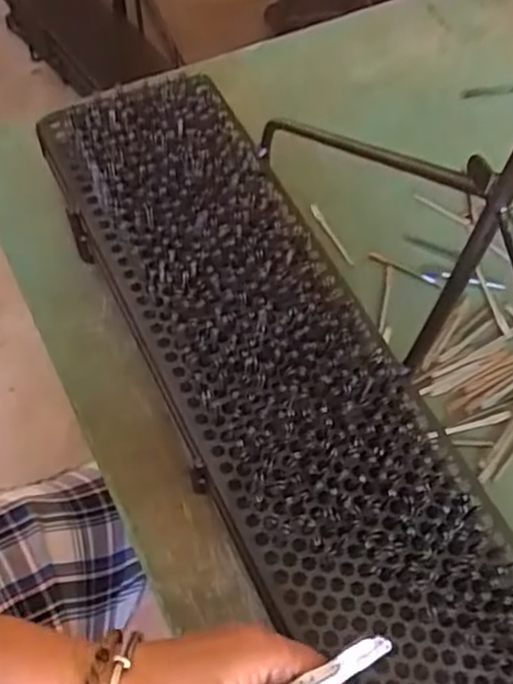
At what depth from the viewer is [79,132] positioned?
519 millimetres

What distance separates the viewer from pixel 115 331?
0.517 metres

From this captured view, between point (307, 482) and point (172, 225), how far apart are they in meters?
0.199

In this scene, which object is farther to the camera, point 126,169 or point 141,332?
point 126,169

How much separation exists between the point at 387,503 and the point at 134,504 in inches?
6.88

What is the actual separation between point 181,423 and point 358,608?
0.495 feet

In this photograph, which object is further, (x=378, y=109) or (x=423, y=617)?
(x=378, y=109)

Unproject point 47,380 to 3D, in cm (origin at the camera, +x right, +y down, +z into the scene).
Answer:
(-37.3, 7.5, 118.8)

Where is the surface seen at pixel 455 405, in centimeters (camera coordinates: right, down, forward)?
(14.7, 4.9, 49.1)

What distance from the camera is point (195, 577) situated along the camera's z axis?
0.420 metres

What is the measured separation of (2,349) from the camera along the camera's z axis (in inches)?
47.92

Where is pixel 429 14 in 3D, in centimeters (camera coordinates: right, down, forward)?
(17.5, -32.7, 70.6)

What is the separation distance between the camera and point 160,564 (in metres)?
0.423

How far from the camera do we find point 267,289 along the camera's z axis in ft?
1.456

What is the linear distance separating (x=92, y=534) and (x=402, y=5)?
1.969 feet

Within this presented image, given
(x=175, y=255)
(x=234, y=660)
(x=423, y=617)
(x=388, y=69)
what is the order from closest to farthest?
(x=234, y=660), (x=423, y=617), (x=175, y=255), (x=388, y=69)

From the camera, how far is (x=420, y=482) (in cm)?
38.3

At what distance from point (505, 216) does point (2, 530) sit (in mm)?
409

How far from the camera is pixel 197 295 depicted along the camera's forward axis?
1.430 feet

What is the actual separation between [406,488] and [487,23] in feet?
1.828

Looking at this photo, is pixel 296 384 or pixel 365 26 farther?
pixel 365 26

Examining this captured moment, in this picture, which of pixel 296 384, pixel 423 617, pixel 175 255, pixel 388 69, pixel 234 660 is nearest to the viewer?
pixel 234 660

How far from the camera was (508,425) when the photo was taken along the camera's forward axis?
0.484 meters
